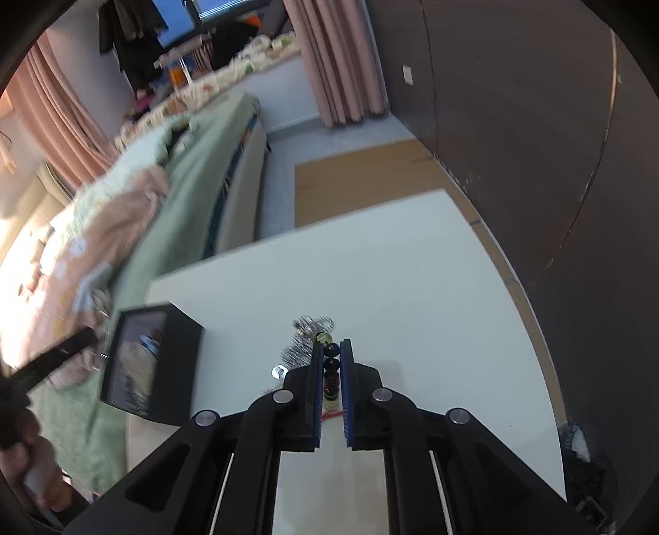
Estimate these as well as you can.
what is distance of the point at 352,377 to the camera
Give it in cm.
8.5cm
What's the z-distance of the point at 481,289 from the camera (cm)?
19.8cm
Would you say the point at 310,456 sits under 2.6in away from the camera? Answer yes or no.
no
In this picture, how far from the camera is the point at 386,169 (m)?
1.055m
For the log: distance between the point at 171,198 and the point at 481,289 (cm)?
64.1cm
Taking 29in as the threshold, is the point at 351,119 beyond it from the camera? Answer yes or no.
yes
